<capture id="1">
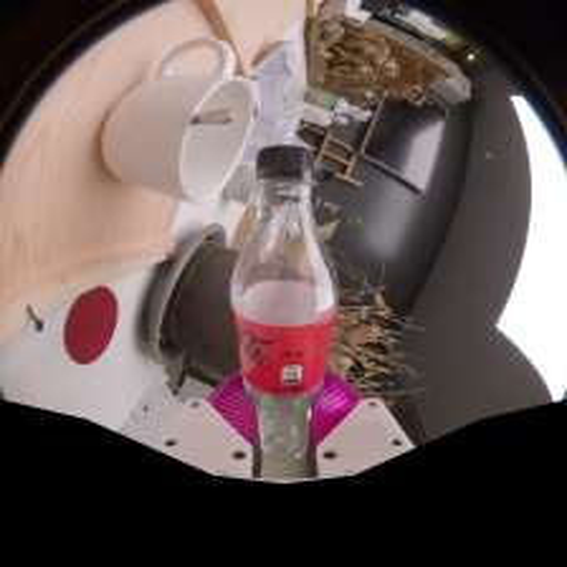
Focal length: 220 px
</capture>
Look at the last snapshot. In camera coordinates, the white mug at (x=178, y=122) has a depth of 0.071m.
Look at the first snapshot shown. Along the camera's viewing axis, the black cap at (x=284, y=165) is 0.080m out.
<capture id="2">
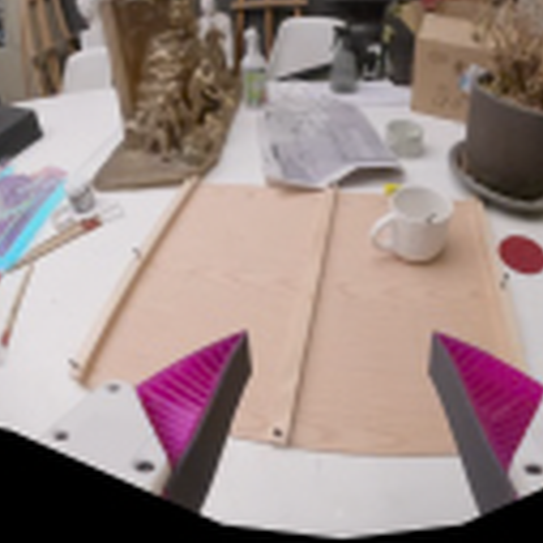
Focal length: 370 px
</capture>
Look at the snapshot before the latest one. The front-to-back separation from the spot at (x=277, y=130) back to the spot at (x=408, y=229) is 1.779m.
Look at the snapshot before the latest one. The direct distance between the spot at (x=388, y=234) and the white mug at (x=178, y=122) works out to 2.581m.
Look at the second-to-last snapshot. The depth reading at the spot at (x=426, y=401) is 1.617m.
